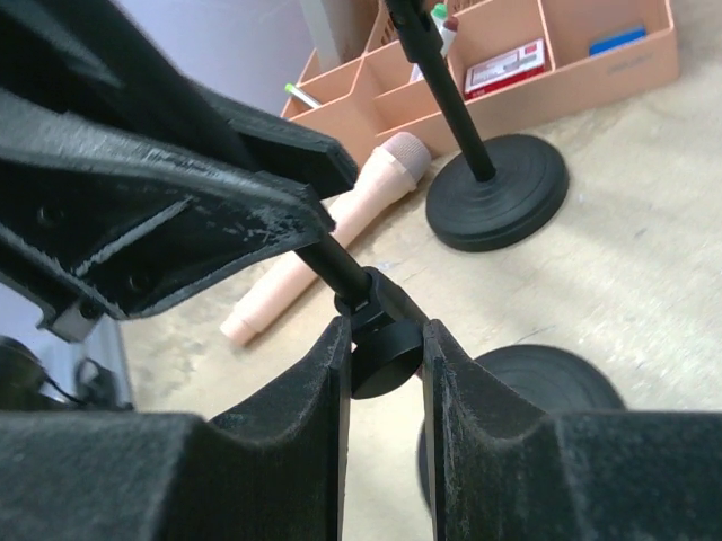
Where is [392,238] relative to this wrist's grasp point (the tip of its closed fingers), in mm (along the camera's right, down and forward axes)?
(18, -45, 266)

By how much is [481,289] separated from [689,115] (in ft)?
0.624

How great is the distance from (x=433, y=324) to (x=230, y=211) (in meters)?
0.062

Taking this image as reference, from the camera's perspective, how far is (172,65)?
4.49 inches

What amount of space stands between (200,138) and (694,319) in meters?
0.251

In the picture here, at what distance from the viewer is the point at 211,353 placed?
451mm

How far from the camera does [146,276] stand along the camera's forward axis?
157 millimetres

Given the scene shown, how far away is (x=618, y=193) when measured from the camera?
31.7 centimetres

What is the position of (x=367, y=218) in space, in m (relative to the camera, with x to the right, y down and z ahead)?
(0.006, -0.045, 0.422)

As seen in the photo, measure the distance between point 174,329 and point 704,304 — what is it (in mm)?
458

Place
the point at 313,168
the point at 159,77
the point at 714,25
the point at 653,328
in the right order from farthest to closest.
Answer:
the point at 714,25
the point at 653,328
the point at 313,168
the point at 159,77

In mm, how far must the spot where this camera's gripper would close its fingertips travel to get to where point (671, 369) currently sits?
173

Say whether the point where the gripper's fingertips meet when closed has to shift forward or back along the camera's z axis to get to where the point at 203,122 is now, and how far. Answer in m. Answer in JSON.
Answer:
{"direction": "back", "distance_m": 0.029}

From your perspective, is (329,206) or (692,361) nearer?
(692,361)

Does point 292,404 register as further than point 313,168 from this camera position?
No

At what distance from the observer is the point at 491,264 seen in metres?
0.340

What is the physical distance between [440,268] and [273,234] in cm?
24.9

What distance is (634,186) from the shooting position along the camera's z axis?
1.030ft

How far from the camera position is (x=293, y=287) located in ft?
1.367

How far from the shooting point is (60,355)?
1.890ft

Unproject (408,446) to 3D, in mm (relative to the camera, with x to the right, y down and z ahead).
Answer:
(29, 105, 287)

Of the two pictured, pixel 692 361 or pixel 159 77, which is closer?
pixel 159 77

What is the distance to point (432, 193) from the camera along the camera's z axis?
15.64 inches

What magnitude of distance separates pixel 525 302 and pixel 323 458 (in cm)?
25.0

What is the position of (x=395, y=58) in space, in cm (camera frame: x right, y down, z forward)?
(3.2, -19.4, 44.9)

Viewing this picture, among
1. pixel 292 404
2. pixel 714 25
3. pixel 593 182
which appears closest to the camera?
pixel 292 404

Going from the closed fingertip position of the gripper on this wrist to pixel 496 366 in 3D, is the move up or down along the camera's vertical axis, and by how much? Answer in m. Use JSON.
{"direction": "down", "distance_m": 0.037}
